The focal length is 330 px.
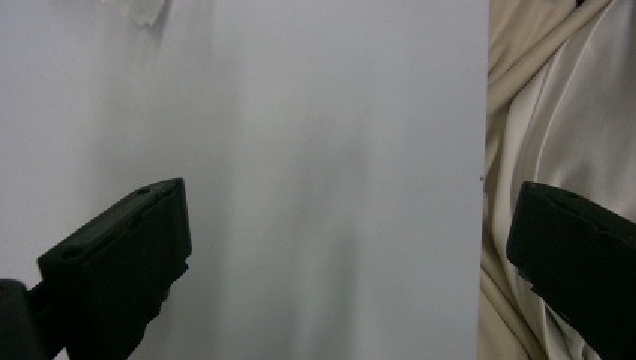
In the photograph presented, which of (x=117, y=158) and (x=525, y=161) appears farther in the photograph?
(x=525, y=161)

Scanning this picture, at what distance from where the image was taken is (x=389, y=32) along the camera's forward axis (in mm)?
192

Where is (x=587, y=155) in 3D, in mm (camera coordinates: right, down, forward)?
(173, -16, 208)

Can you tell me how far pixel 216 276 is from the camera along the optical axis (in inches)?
6.80

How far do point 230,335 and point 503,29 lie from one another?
289 millimetres

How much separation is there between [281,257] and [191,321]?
57 millimetres

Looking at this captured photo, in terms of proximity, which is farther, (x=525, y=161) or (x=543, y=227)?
(x=525, y=161)

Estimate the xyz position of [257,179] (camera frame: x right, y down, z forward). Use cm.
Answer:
(-3.3, -0.1, 17.8)

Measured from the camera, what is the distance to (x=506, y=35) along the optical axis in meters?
0.25

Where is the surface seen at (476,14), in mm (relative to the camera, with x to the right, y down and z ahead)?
(97, -102, 198)

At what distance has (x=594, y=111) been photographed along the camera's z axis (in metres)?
0.21

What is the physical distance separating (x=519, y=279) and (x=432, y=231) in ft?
0.32

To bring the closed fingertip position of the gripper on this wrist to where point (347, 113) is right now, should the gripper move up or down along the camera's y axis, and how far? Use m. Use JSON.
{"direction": "up", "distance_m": 0.046}

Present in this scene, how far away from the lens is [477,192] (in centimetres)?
19.1

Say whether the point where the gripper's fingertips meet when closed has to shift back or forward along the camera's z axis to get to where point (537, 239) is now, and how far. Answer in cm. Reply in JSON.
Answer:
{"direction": "back", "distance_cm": 3.6}

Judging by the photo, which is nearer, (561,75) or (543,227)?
(543,227)

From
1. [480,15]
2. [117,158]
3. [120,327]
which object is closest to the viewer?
[120,327]

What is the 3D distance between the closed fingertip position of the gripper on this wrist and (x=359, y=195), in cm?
7.1

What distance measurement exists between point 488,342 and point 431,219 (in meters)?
0.12

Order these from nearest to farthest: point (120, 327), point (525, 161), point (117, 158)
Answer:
point (120, 327), point (117, 158), point (525, 161)

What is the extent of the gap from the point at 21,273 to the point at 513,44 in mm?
349

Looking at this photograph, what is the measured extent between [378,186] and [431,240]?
4.3 cm

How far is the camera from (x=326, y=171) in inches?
7.19

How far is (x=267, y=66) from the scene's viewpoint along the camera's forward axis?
0.18 metres

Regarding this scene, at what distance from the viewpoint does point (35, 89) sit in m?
0.17

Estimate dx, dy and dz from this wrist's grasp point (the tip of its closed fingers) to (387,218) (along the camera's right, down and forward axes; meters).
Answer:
(0.030, 0.014, 0.071)

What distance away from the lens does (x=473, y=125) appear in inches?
7.60
